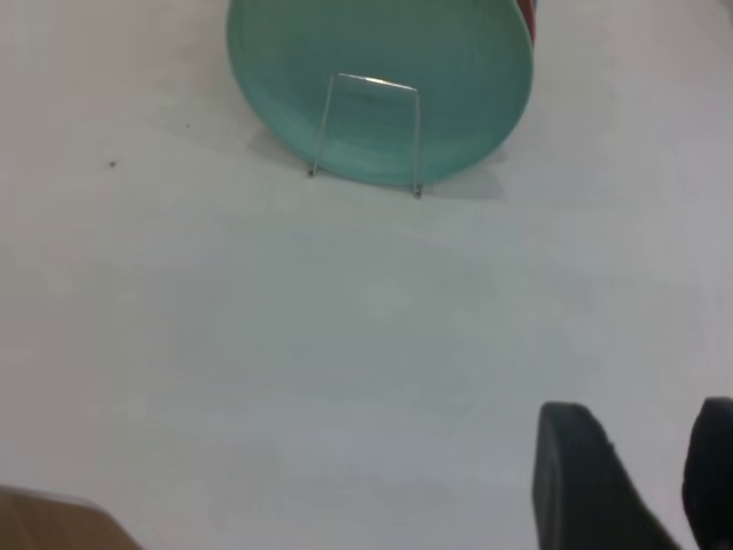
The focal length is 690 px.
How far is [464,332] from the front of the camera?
0.480m

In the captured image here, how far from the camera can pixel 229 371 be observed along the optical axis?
45.4 cm

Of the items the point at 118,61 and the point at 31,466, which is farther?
the point at 118,61

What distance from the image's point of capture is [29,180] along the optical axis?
20.72 inches

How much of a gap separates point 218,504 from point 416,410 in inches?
5.26

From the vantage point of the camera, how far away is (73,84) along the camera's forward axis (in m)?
0.581

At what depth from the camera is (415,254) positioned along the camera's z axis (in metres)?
0.512

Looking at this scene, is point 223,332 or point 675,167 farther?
point 675,167

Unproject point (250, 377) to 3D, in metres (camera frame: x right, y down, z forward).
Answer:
(-0.072, 0.063, 0.453)

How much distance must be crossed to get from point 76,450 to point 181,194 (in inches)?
7.96

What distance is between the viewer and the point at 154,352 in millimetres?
458

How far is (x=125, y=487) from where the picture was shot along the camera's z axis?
1.351ft

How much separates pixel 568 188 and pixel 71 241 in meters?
0.378

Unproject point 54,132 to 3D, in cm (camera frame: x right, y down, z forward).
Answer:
(-24.1, -11.7, 55.3)

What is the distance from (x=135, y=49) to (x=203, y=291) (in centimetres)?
25.6

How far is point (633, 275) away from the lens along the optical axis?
515 mm

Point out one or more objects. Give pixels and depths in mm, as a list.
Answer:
- plate (378, 34): 498 mm

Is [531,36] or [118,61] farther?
[118,61]
